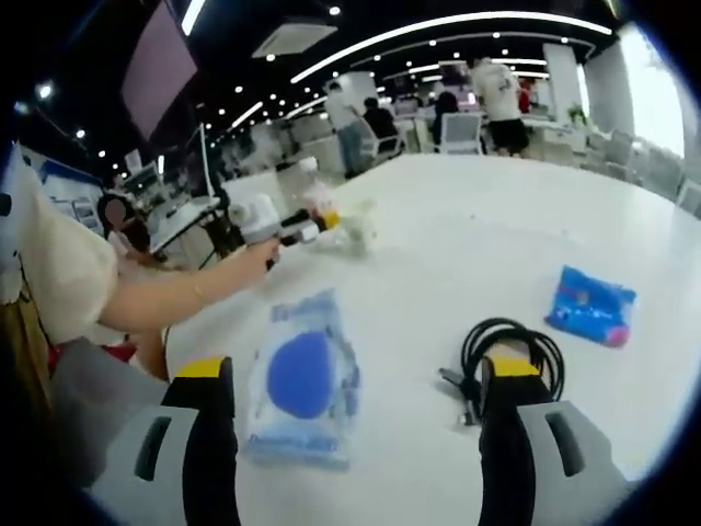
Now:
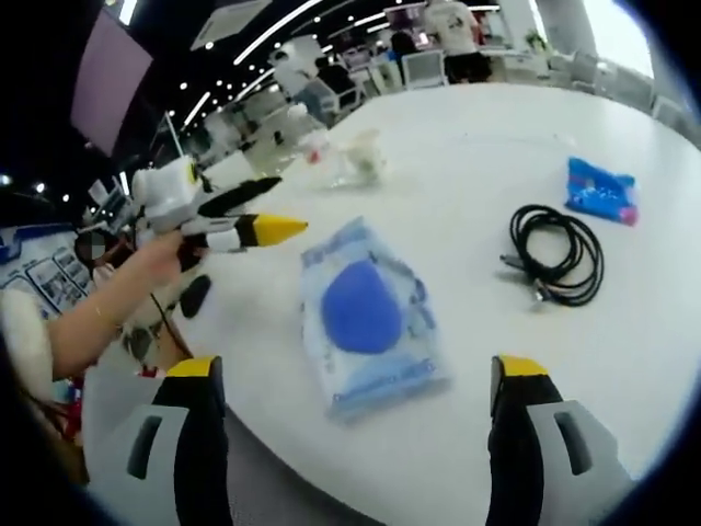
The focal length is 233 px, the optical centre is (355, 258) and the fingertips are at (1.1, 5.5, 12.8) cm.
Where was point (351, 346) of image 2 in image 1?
[280, 403]
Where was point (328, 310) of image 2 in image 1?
[274, 365]
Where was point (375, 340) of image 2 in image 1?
[301, 405]
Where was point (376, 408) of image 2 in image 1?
[279, 461]
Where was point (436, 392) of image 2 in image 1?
[330, 468]
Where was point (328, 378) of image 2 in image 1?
[253, 420]
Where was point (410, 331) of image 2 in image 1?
[330, 410]
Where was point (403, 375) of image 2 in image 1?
[309, 443]
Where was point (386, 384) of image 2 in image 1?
[292, 444]
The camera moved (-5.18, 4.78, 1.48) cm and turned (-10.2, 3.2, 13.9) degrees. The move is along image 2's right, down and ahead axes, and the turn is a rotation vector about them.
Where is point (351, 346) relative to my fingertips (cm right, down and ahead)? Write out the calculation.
In image 1: (280, 403)
Lens distortion: too large to triangulate
Depth by eye ≈ 20.5 cm
Right of the camera ≈ -0.4 cm
Down from the camera ≈ 8.2 cm
Offset = (right, down, depth) - fingertips = (-0.4, 8.2, 20.5) - (1.1, 5.5, 12.8) = (-1.5, 2.7, 7.7) cm
Would the fingertips close on that exact spot? no
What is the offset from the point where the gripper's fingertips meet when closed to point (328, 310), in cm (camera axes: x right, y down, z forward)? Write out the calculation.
In image 1: (274, 365)
Lens distortion: too large to triangulate
Depth by eye ≈ 24.2 cm
Right of the camera = (x - centre x) * depth / focal length = (328 - 355) * 24.2 / 233 = -2.8 cm
Down from the camera = (y - centre y) * depth / focal length = (310 - 258) * 24.2 / 233 = 5.4 cm
Offset = (right, down, depth) - fingertips = (-2.8, 5.4, 24.2) - (1.1, 5.5, 12.8) = (-3.9, -0.1, 11.4) cm
Would the fingertips close on that exact spot? no
